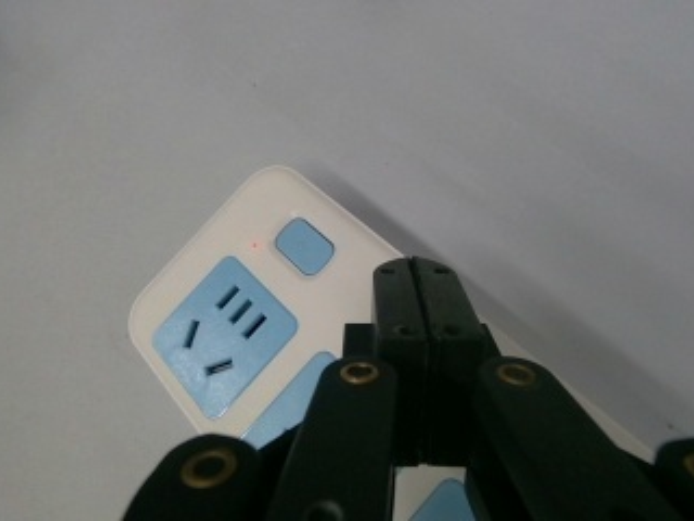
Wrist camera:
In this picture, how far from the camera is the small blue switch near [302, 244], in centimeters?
It's roughly 13.3cm from the lens.

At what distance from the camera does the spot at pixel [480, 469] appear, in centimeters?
Around 6.6cm.

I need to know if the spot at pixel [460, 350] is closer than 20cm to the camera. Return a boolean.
True

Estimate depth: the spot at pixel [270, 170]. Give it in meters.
Approximately 0.146m.

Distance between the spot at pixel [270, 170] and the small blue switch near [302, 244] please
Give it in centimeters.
Just about 2.9cm.

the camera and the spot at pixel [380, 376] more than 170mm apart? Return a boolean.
False

